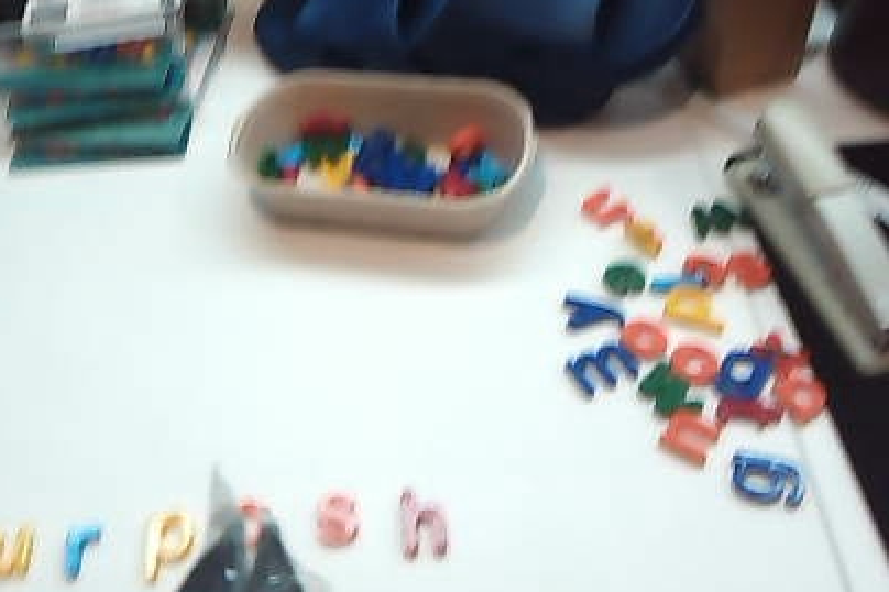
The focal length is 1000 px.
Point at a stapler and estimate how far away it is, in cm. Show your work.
Position in the image: (795, 185)
Opposite edges: (793, 272), (875, 215)
Size in the image = sqrt((875 - 793)^2 + (272 - 215)^2) = 100 px
True size ≈ 5.3 cm
Depth = focal length * true size / size in the image = 1000 * 5.3 / 100 = 53.0 cm
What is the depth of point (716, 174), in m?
0.632
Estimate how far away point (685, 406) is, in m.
0.510
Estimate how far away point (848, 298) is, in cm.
52.5
